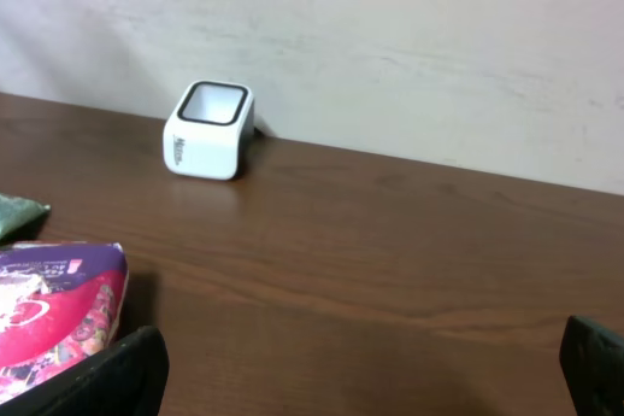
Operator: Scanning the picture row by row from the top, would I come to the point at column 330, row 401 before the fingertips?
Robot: no
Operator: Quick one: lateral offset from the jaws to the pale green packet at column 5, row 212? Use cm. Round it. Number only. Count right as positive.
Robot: -29
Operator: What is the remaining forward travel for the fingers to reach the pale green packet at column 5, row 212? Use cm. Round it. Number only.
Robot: 22
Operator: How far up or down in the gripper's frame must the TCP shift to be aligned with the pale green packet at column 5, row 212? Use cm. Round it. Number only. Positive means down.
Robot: 6
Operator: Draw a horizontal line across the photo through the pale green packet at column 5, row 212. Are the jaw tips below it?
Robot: yes
